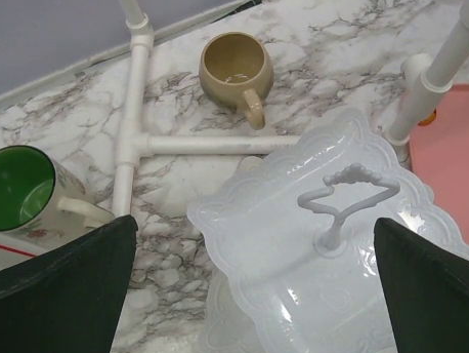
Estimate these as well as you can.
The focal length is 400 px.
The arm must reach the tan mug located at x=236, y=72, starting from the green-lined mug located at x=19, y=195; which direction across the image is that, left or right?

right

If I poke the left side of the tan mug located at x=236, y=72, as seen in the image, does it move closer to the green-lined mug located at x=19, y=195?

no

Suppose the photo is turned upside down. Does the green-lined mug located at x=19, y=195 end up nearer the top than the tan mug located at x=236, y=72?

yes

